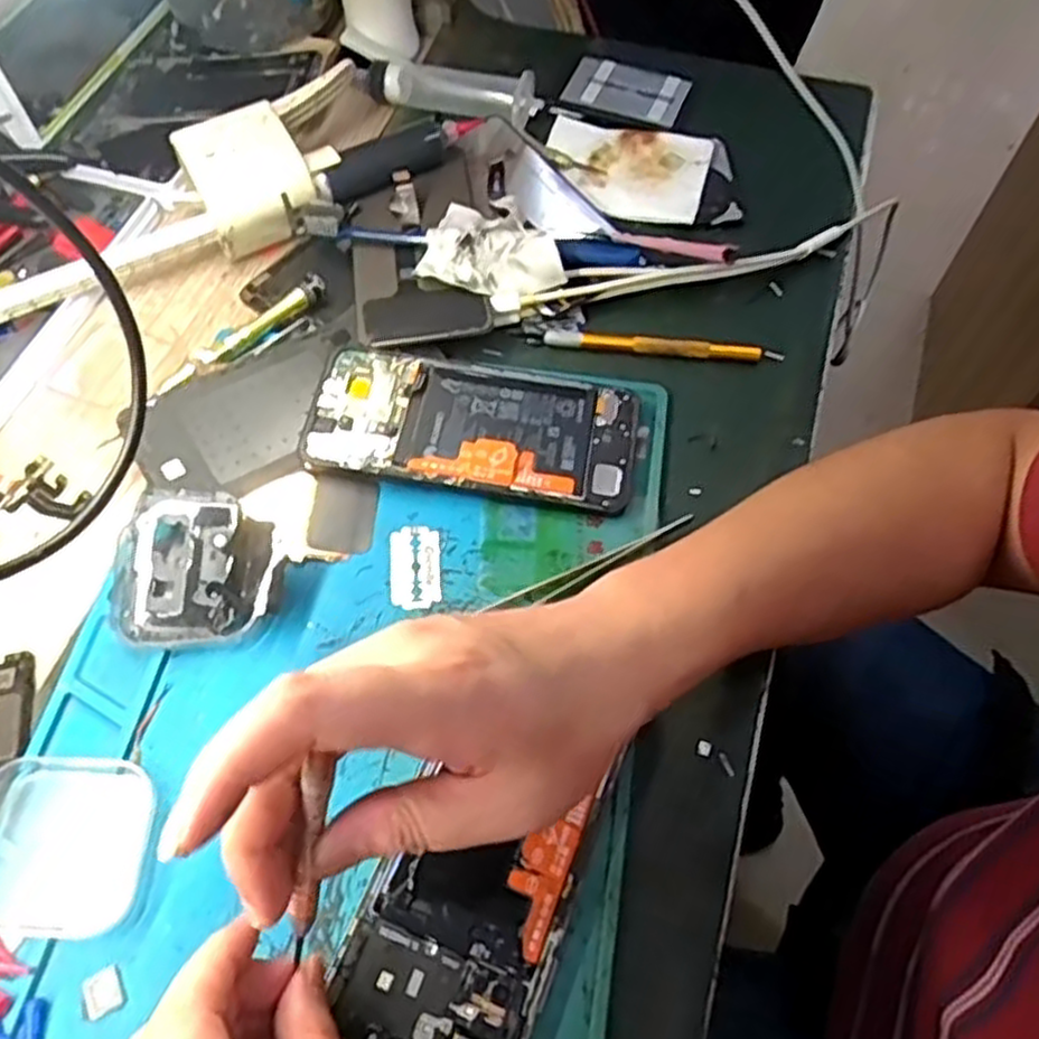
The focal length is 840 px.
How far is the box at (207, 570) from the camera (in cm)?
38.2
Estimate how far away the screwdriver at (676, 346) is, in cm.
46.0
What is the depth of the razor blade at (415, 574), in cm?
39.7
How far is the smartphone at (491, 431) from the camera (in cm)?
42.3
